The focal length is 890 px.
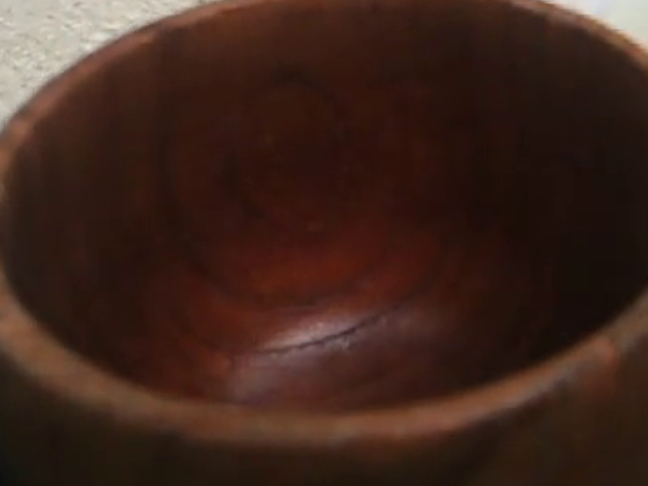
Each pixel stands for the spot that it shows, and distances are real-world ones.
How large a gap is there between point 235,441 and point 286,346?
0.205 feet

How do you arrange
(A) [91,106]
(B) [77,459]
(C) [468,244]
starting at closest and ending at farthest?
(B) [77,459]
(A) [91,106]
(C) [468,244]

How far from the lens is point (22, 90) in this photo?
25.3 centimetres

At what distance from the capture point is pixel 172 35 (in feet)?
0.343

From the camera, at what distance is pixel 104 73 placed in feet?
0.330

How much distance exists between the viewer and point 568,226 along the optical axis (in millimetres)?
112

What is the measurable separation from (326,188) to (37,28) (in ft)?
0.603

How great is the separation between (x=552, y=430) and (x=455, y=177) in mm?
60

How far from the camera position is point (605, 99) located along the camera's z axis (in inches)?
3.90

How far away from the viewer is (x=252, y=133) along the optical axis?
11.7 cm

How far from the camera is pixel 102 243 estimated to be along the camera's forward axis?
0.348ft

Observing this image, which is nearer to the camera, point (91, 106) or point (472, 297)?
point (91, 106)

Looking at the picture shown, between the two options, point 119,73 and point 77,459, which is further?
point 119,73

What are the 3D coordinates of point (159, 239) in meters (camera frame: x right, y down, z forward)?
(-0.021, -0.001, 0.114)

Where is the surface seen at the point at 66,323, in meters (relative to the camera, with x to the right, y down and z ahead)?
(-0.028, 0.008, 0.100)

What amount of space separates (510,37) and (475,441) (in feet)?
0.194

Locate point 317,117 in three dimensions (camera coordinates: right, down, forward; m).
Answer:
(-0.001, -0.017, 0.118)

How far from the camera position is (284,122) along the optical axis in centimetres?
11.8

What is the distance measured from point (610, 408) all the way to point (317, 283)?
0.207 feet

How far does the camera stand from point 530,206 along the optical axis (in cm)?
11.6

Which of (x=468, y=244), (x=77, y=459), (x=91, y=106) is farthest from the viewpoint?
(x=468, y=244)

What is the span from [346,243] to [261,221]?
0.013 meters

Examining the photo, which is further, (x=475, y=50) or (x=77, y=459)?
(x=475, y=50)
